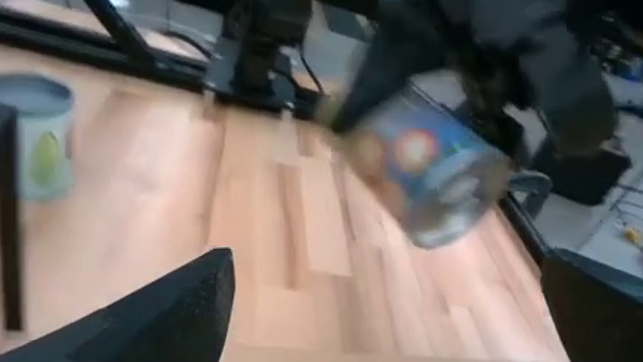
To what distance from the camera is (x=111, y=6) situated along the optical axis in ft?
1.989

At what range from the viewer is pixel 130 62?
0.645 metres

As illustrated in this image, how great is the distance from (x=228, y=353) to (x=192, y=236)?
161mm

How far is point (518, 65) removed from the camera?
25.7 cm

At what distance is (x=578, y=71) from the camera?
240 millimetres

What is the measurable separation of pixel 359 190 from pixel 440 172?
360 millimetres

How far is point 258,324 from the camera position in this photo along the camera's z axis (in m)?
0.374

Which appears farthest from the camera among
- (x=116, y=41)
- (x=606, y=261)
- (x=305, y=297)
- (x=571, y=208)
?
(x=571, y=208)

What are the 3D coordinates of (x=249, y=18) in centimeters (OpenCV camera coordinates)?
(-9.0, -20.7, 61.3)

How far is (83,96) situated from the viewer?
572 millimetres

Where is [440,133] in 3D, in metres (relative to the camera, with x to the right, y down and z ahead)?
(0.061, -0.024, 0.238)

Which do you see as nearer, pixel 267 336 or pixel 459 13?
pixel 459 13

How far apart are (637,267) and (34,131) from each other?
10.279 feet

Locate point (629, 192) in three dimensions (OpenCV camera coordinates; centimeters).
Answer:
(240.6, 8.6, 355.2)

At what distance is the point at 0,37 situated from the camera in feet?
1.997

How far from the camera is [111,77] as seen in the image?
0.630 metres

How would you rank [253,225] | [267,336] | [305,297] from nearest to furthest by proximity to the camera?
1. [267,336]
2. [305,297]
3. [253,225]

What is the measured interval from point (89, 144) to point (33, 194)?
0.102 metres

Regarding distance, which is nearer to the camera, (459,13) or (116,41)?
(459,13)

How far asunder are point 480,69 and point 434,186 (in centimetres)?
8.3

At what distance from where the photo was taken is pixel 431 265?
50.5 cm

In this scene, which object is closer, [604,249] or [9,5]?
[9,5]

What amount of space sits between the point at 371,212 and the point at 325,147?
13.8 cm
